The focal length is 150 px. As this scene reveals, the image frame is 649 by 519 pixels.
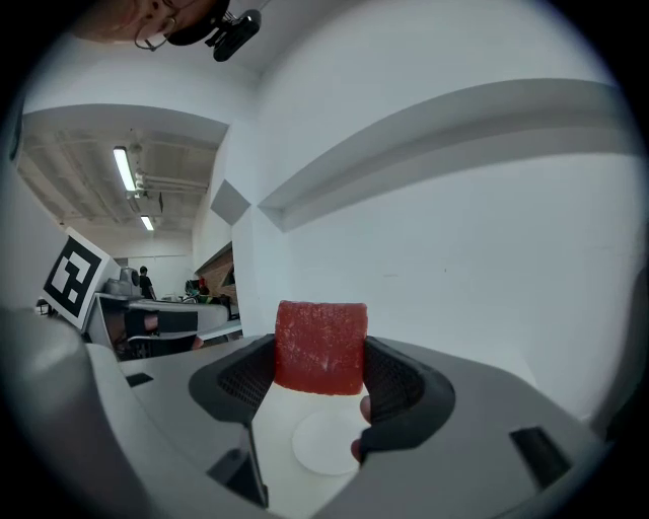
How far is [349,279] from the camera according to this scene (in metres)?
0.60

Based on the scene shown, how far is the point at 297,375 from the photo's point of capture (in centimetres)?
8.5

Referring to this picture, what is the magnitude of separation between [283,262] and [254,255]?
0.559 ft

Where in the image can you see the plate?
(326, 442)

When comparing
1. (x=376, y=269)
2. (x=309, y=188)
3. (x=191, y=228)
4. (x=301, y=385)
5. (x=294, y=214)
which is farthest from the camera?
(x=191, y=228)

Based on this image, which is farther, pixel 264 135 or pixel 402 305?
pixel 264 135

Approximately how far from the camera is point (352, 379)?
8.2 centimetres

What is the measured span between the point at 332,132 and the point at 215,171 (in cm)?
91.4

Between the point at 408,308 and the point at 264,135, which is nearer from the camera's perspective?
the point at 408,308

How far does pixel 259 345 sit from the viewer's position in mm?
80

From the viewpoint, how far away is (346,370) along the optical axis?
0.08 m

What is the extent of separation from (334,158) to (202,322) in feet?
1.91

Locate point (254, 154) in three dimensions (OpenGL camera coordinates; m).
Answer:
(-0.427, 0.638, -0.778)

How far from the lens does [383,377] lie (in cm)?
6.7

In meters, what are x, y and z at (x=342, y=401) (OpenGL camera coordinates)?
(0.082, -0.654, -0.549)

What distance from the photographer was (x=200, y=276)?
144.30 inches

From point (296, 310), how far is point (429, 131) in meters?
0.62

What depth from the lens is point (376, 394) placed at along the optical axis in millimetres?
69
